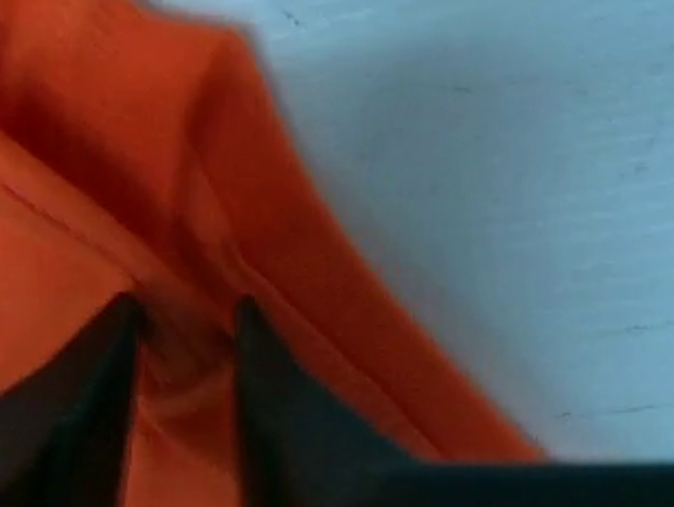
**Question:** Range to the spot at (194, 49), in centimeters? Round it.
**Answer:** 13

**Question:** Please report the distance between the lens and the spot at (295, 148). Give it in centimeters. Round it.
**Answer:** 15

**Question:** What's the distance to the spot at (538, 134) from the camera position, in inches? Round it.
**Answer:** 5

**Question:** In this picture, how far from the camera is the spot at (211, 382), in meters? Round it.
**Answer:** 0.15

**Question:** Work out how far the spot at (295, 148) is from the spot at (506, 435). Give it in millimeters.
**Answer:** 67

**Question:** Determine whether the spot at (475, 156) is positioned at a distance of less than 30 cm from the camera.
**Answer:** yes

